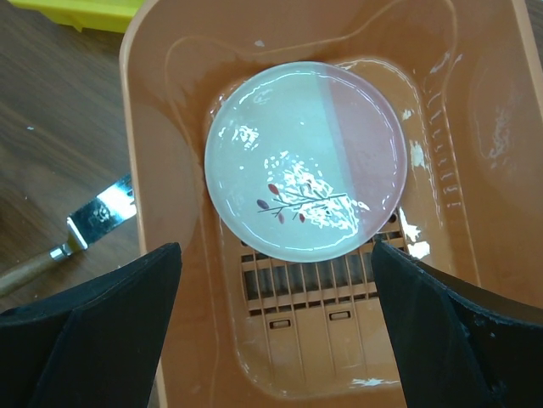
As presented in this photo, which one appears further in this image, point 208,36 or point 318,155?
point 318,155

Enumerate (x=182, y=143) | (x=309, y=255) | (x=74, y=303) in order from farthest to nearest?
(x=309, y=255), (x=182, y=143), (x=74, y=303)

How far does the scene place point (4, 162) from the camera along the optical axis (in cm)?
41.6

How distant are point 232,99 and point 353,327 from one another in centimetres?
27.3

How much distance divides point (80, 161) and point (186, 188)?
19.6cm

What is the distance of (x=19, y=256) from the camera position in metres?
0.405

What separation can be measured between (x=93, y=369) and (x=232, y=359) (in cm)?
28.1

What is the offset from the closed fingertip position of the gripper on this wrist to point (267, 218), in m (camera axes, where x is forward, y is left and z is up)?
(0.199, 0.010, 0.008)

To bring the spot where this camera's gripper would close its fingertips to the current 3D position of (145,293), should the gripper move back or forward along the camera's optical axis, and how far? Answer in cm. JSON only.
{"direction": "back", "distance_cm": 3.9}

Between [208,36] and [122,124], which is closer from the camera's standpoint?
[208,36]

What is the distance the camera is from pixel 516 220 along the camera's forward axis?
0.823 feet

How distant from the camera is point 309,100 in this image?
35.4 centimetres

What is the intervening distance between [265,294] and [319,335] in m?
0.071

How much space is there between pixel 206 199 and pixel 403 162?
0.677 feet

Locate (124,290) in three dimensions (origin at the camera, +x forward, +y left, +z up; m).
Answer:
(0.095, 0.044, -0.023)

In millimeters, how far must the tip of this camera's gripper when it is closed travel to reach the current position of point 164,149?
164

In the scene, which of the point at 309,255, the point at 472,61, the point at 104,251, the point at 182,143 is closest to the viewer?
the point at 472,61

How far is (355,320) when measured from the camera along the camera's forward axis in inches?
13.69

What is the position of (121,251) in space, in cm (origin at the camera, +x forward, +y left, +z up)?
(39.5, 18.6, -5.0)

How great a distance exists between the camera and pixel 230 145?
356mm

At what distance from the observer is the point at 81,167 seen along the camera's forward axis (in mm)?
407

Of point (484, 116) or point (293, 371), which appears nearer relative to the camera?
point (484, 116)

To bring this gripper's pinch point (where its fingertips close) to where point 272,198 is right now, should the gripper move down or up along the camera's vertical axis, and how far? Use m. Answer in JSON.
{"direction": "up", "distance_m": 0.029}

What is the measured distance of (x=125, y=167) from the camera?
1.321ft

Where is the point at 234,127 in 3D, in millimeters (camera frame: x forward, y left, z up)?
(357, 47, 87)

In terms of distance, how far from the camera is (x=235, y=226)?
0.348 m

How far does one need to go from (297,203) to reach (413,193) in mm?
124
